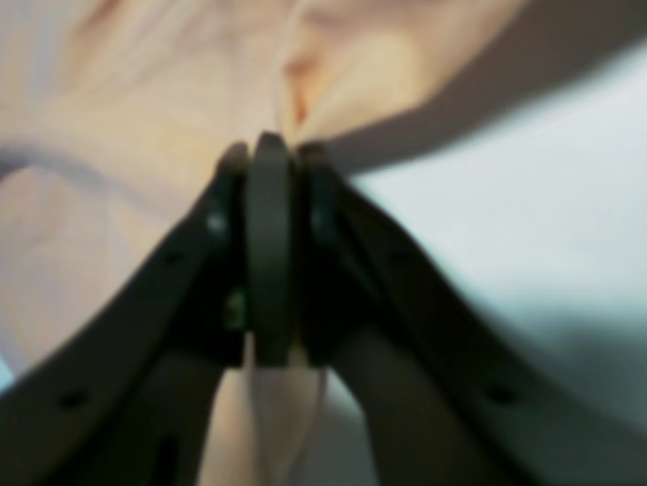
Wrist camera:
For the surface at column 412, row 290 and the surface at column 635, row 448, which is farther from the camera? I'd go with the surface at column 412, row 290.
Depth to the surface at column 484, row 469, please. Estimated at 0.054 metres.
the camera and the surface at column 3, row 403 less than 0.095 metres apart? Yes.
